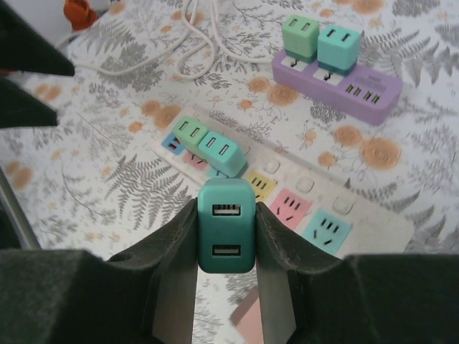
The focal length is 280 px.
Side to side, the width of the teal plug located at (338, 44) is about 4.5 centimetres.
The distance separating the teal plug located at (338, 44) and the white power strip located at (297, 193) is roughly 16.7 centimetres.
